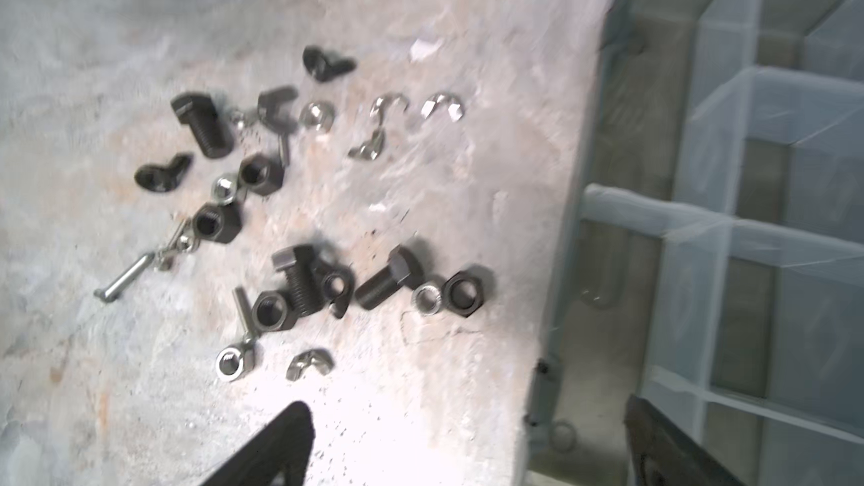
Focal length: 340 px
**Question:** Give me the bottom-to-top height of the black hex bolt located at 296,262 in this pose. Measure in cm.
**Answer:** 1.5 cm

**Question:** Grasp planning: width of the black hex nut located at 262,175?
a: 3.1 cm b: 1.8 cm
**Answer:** a: 3.1 cm

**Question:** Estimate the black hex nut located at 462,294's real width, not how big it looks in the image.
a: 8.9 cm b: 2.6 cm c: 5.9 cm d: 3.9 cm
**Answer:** b: 2.6 cm

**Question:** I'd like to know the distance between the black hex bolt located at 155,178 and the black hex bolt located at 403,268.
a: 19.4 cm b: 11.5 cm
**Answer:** a: 19.4 cm

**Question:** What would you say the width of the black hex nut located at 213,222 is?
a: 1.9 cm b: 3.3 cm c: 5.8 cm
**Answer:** b: 3.3 cm

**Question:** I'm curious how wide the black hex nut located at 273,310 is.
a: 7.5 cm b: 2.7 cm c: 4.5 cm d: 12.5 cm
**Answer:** b: 2.7 cm

